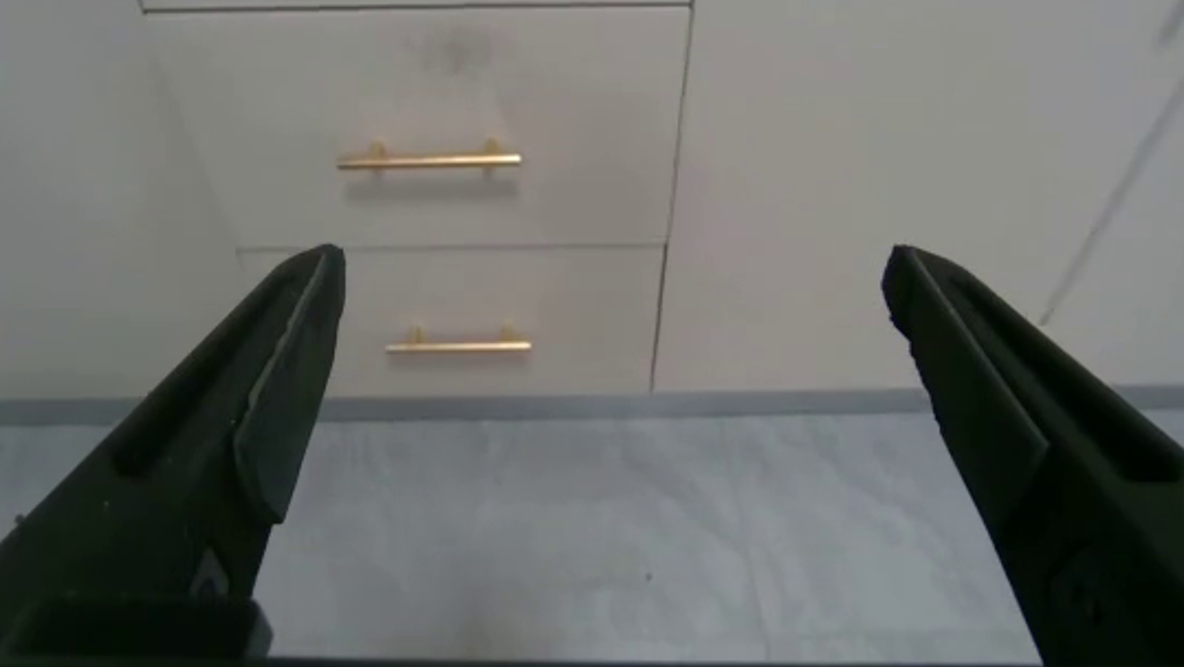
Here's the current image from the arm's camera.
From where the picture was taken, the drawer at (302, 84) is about 21.2 in away.
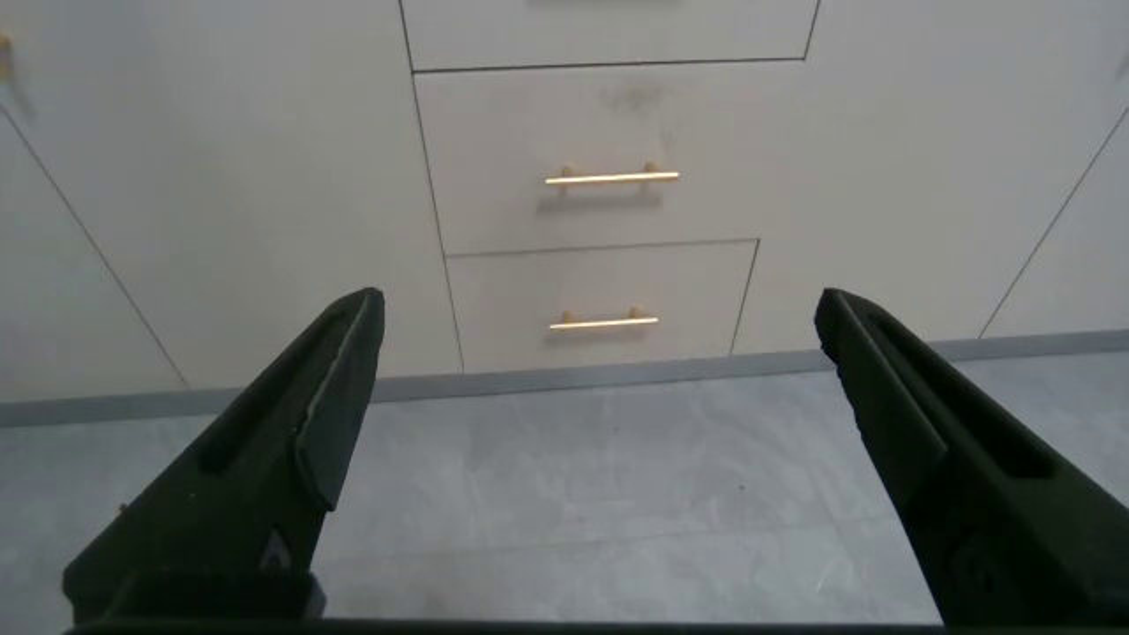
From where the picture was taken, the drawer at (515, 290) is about 28.9 in away.
